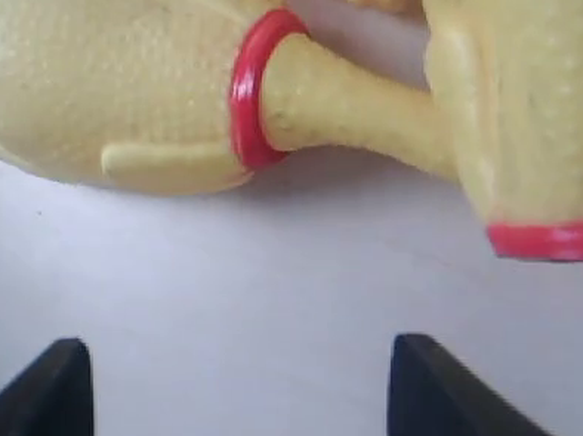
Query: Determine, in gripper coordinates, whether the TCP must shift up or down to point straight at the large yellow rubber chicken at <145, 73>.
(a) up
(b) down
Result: a
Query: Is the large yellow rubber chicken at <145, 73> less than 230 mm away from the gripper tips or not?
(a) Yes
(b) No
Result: a
